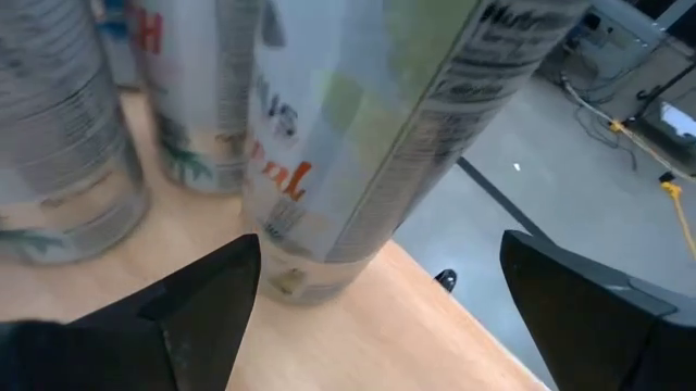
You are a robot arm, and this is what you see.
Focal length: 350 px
Out of the spot at pixel (645, 95) and the spot at pixel (550, 203), which one is the farther away?
the spot at pixel (645, 95)

Could you estimate how far the spot at pixel (389, 211) is from the camera?
8.9 cm

I'd like to know the distance between the spot at pixel (225, 206) and the spot at pixel (274, 45).
11.1 cm

Given the spot at pixel (274, 45) and the spot at pixel (225, 206), return the one farther from the camera.
the spot at pixel (225, 206)

